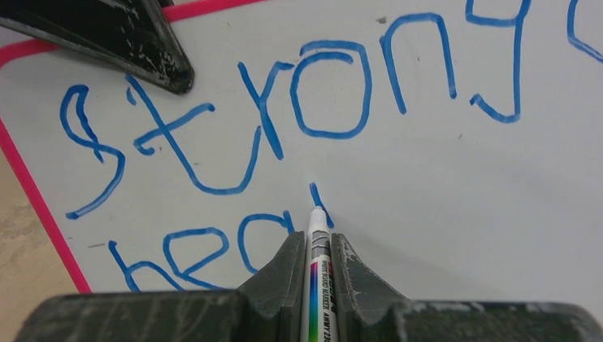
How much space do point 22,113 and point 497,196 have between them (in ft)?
0.769

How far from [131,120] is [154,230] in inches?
2.24

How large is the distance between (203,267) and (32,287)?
290 mm

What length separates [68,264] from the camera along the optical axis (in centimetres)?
19.1

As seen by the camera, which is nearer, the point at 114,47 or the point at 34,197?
the point at 114,47

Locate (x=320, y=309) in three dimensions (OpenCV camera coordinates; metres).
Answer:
(0.005, 0.037, 0.092)

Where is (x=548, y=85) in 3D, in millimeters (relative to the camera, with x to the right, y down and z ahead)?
(119, -41, 162)

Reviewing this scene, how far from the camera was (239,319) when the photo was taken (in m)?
0.039

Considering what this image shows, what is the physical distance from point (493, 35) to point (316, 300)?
14.2 cm

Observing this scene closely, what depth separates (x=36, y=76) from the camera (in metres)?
0.165

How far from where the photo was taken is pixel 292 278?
9.3 cm

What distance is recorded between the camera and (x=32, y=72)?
0.539ft

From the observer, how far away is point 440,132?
169 mm

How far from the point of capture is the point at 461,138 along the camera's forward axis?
0.170 m

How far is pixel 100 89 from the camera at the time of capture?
0.545 ft

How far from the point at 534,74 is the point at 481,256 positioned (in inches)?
3.84

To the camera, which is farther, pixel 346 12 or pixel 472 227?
pixel 472 227

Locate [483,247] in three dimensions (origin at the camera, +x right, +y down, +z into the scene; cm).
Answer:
(10.1, 4.2, 18.6)

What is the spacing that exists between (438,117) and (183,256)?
0.149 metres

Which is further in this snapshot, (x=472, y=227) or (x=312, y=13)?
(x=472, y=227)

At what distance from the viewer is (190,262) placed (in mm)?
192
